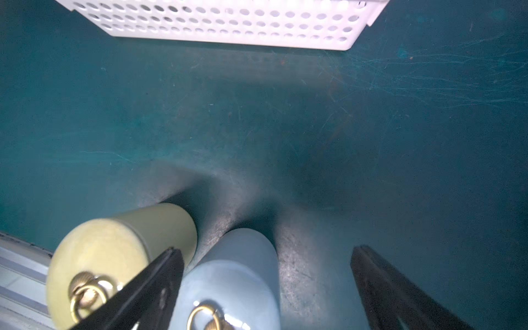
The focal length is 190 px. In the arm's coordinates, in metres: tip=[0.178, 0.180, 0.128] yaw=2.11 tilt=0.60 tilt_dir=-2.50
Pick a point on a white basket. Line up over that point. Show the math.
White basket: pixel (321, 24)
Going straight down, the gripper lands at: (271, 218)
Gap right in the picture ≈ 0.052 m
Gap up in the picture ≈ 0.189 m
Picture right, in the arm's axes = (cos(yaw), sin(yaw)) = (cos(2.11), sin(2.11)) = (-0.513, 0.858)
Picture up, in the arm's axes = (-sin(yaw), cos(yaw)) = (-0.858, -0.513)
Move = gap right · picture right + gap up · picture up = 0.052 · (-0.513, 0.858) + 0.189 · (-0.858, -0.513) = (-0.189, -0.052) m
New position = tip + move = (0.178, 0.180) + (-0.189, -0.052) = (-0.011, 0.128) m
Length of the move = √((-0.189)² + (-0.052)²) = 0.196 m
Lined up already (within 0.02 m)? 0.196 ≥ 0.02, so no
